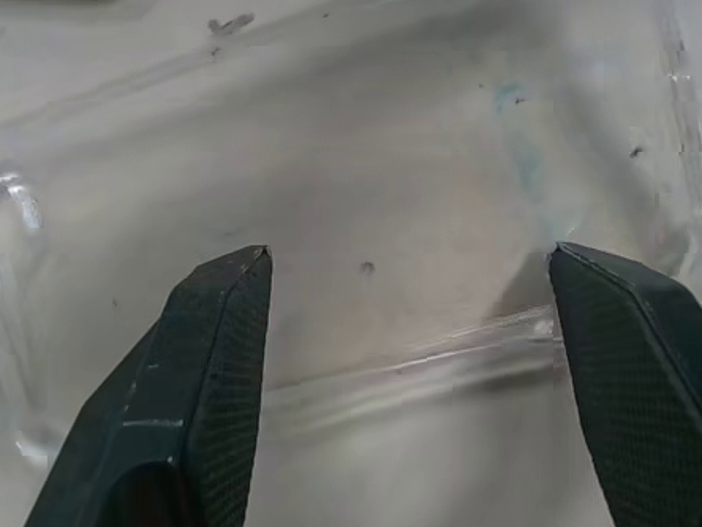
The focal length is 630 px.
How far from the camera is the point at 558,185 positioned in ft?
0.340

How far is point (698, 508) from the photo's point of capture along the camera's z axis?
0.061 meters

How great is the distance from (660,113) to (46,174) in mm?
107

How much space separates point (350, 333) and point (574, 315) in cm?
3.6

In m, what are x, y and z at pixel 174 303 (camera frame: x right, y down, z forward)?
(-0.024, 0.005, 0.085)

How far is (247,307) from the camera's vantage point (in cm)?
10.0

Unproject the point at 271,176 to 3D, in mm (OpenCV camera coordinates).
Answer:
(-14, -15, 108)

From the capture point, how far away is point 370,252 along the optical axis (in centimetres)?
10.7

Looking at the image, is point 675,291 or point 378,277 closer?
point 675,291

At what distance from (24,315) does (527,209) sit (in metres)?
0.091

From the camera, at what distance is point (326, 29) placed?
0.107 meters

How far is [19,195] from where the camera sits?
11.3cm

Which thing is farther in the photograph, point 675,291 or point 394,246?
point 394,246

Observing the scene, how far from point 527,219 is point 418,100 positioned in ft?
0.090

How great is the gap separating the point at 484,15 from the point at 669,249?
4.9 cm

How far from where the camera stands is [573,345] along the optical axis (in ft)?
0.316

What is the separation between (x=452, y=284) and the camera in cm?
10.5

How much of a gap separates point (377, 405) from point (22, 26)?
0.095 metres

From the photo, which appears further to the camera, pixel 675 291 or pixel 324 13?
pixel 324 13

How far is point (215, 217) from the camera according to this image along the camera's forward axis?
0.108 m

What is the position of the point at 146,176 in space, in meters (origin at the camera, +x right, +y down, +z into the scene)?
(-0.036, -0.015, 0.109)
